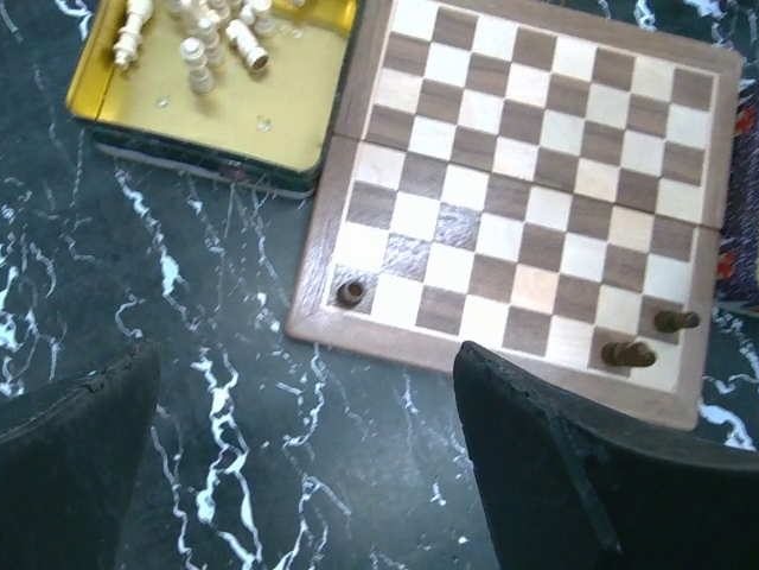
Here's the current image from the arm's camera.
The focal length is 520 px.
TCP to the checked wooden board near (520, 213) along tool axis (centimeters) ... 18.9
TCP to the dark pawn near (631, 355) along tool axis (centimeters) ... 9.2
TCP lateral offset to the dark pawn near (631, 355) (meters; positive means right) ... +0.204
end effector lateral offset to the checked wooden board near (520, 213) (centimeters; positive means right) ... +14.7
